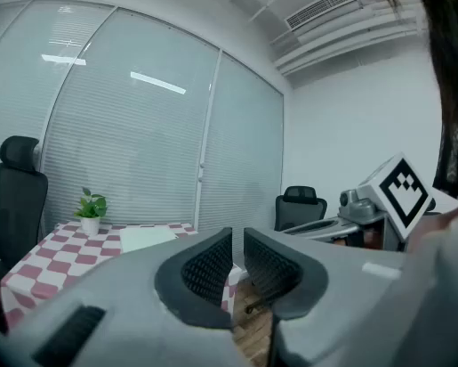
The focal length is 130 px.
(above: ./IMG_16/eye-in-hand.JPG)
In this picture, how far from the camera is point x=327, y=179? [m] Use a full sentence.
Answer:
Point x=327, y=179 sits 1.39 meters from the camera.
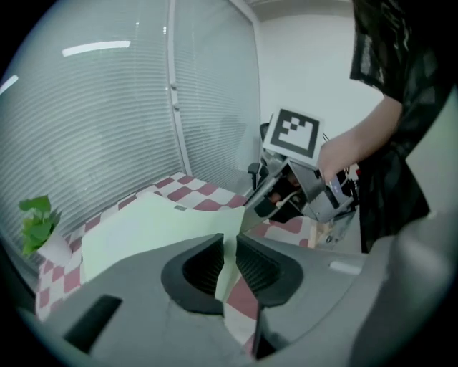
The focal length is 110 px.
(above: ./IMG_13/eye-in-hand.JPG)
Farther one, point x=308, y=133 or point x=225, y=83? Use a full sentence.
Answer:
Looking at point x=308, y=133 and point x=225, y=83, the one further back is point x=225, y=83.
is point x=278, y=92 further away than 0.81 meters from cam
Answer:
yes
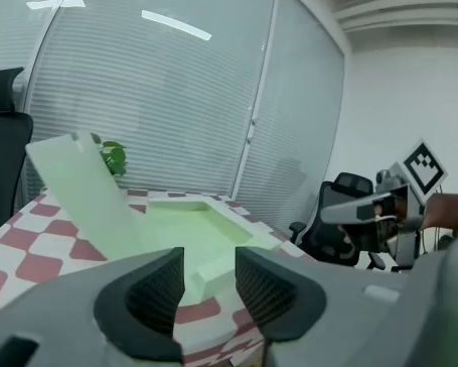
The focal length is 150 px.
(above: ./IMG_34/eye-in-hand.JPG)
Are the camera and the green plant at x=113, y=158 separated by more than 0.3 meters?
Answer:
yes
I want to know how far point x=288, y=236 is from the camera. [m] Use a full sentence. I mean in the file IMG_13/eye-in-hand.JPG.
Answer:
The range from the camera to point x=288, y=236 is 0.21 meters.
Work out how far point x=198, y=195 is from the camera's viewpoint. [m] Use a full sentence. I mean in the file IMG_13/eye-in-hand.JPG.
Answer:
The depth at point x=198, y=195 is 0.36 meters.
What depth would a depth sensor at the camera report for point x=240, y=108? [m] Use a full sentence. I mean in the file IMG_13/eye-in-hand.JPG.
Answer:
The distance between the lens and point x=240, y=108 is 0.88 meters.
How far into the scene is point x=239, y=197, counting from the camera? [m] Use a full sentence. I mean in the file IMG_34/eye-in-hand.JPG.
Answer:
From where the picture was taken, point x=239, y=197 is about 0.95 meters away.
